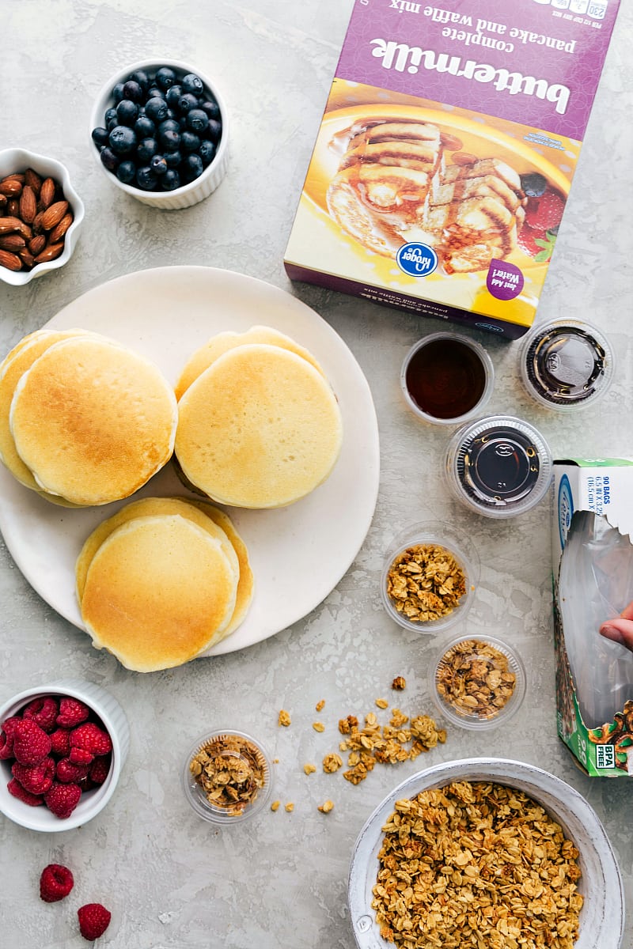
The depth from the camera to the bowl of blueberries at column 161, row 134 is 57.7 cm.
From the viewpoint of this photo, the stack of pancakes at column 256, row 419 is 56.6 cm away.
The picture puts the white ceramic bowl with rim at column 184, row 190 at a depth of 58.9 cm.
